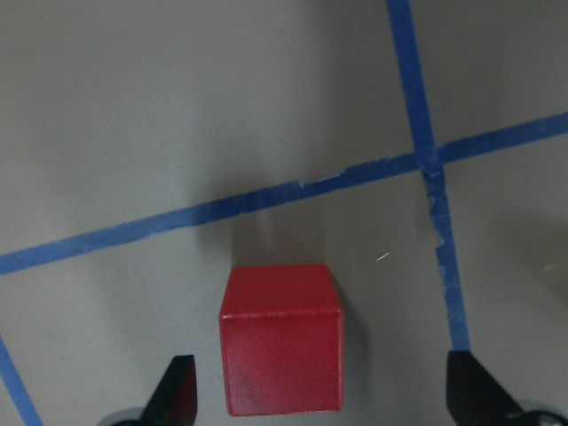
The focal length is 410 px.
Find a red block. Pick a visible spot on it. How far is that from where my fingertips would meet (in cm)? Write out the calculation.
Where the fingertips would meet: at (318, 362), depth ≈ 16.0 cm
Red block: at (280, 317), depth ≈ 16.1 cm
Forward = object depth − fingertip depth = 16.1 − 16.0 = 0.1 cm
Right of the fingertips ≈ -1.5 cm
Down from the fingertips ≈ -1.7 cm
Distance = √(forward² + right² + down²) = √(0.1² + (-1.5)² + (-1.7)²) = 2.3 cm
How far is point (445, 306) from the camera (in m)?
0.21
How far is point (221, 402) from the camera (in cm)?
22.7
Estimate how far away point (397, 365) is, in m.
0.22
